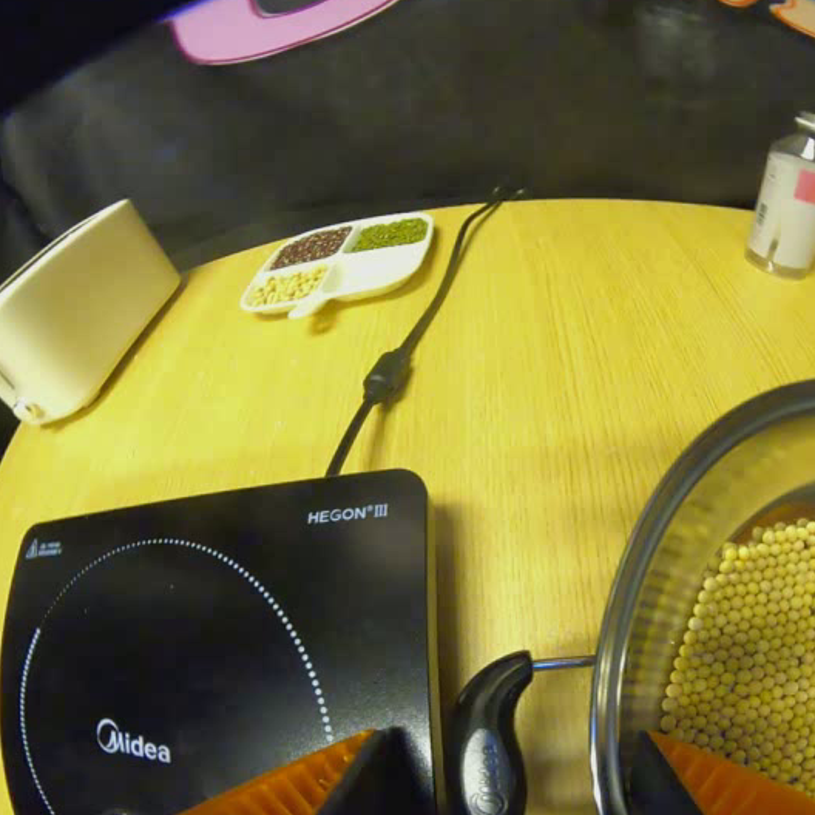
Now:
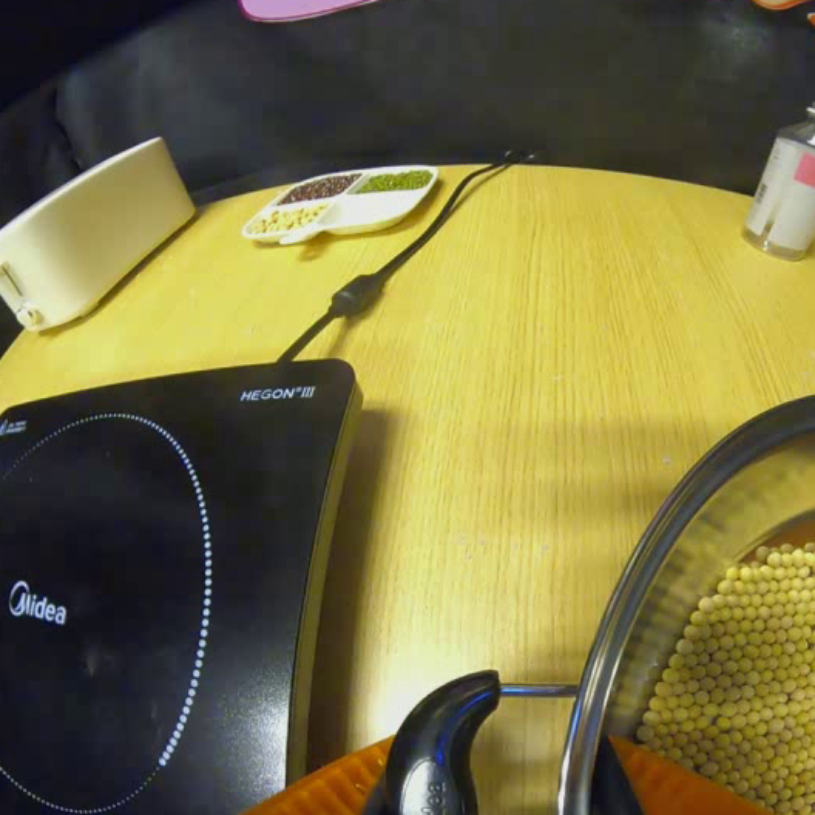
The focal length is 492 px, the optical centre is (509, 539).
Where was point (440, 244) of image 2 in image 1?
[457, 305]
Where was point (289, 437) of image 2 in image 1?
[373, 561]
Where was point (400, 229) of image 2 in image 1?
[410, 290]
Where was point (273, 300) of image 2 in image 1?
[295, 382]
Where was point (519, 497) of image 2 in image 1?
[598, 582]
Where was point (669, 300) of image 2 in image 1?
[697, 346]
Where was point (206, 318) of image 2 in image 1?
[225, 406]
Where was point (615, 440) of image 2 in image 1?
hidden
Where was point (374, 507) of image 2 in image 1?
[459, 607]
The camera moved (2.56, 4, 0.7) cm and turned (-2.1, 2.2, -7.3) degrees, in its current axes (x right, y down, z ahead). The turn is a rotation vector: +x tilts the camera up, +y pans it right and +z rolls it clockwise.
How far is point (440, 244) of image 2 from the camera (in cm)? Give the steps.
Same point in image 1: (457, 305)
Lens distortion: too large to triangulate
Depth by eye ≈ 29.8 cm
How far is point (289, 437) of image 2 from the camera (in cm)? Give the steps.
Same point in image 1: (373, 561)
Lens distortion: too large to triangulate
Depth by eye ≈ 16.9 cm
